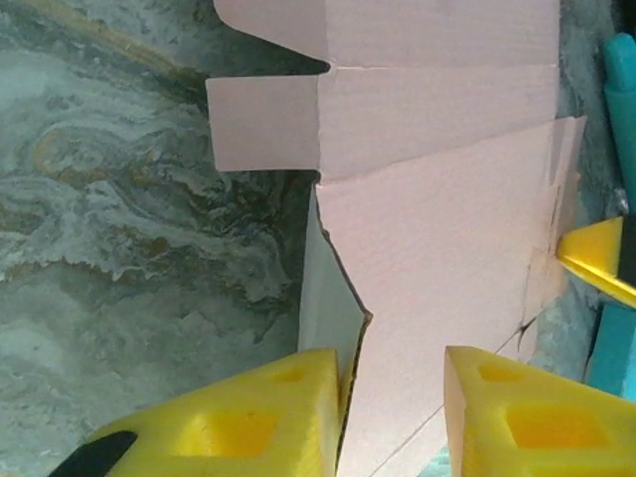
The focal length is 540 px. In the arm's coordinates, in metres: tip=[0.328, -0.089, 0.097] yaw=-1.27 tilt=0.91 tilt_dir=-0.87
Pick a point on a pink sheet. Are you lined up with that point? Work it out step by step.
Pink sheet: at (430, 228)
Where the gripper would land if lowered vertically: (152, 273)
Offset right in the image ≈ 0.108 m
Offset up in the image ≈ -0.004 m
Image right, in the arm's axes = (cos(yaw), sin(yaw)) = (cos(-1.27), sin(-1.27)) = (0.296, -0.955)
Image up, in the arm's axes = (-sin(yaw), cos(yaw)) = (0.955, 0.296)
Move = offset right × image right + offset up × image up = 0.108 × (0.296, -0.955) + (-0.004) × (0.955, 0.296) = (0.028, -0.104) m
New position = tip + move = (0.328, -0.089) + (0.028, -0.104) = (0.356, -0.193) m
Length of the move = √(0.028² + (-0.104)²) = 0.108 m
Lined up (within 0.02 m)? 0.108 ≥ 0.02, so no
